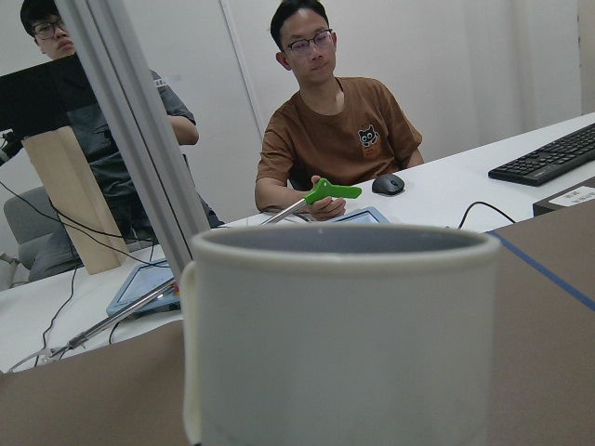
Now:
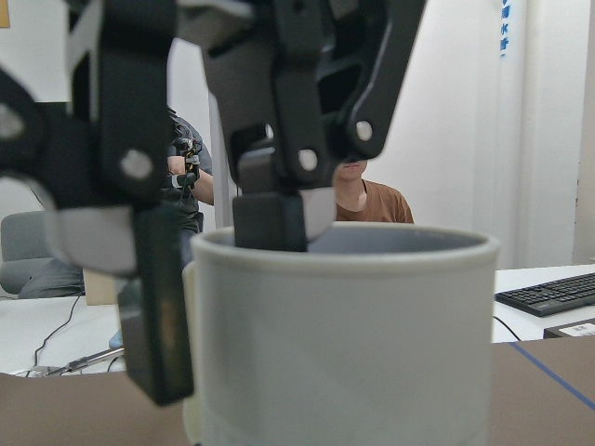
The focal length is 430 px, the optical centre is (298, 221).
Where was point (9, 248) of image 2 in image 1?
[19, 230]
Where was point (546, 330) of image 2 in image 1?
[535, 205]
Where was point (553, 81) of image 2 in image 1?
out of view
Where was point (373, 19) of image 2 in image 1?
out of view
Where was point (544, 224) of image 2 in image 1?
[547, 75]
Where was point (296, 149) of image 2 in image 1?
out of view
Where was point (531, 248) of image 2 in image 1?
[537, 105]
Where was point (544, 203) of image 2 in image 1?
[545, 52]
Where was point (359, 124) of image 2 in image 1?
out of view
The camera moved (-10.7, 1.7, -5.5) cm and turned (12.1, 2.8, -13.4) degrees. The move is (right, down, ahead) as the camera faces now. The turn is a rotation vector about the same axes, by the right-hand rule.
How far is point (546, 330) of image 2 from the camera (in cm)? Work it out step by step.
Same point in image 1: (535, 205)
Lens distortion: small
With the camera's turn undone = (535, 205) rotated by (-12.1, -2.8, 13.4) degrees = (501, 349)
Parallax in x = 501 - 546 = -45 px
Pixels from centre = 501 - 298 = 203 px
Depth = (focal length × move right - pixels from centre × move ahead) / parallax = (430 × (-10.7) - 203 × (-5.5)) / (-45) = (-4601 - (-1116.5)) / (-45) = -3484.5 / (-45) = 77.4 cm
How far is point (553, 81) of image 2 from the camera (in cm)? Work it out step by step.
Same point in image 1: out of view, so can't triangulate
Estimated depth ≈ 207.4 cm
